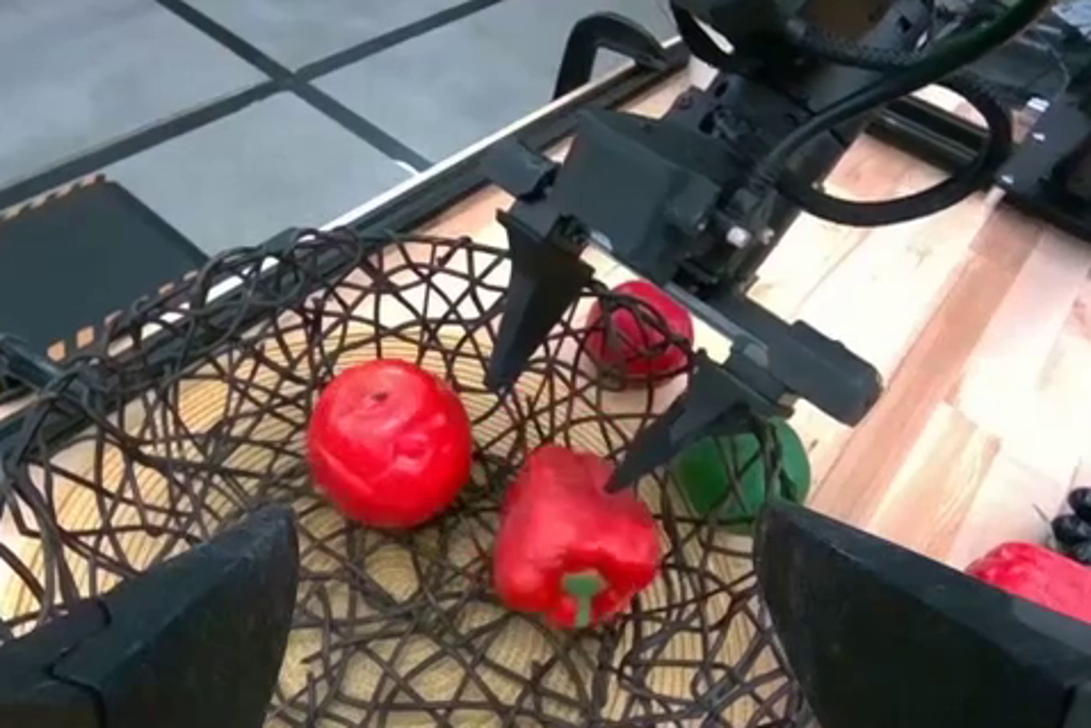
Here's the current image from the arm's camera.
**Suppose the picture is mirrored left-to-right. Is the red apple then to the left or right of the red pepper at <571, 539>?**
right

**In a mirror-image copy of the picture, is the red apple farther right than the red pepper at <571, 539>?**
yes

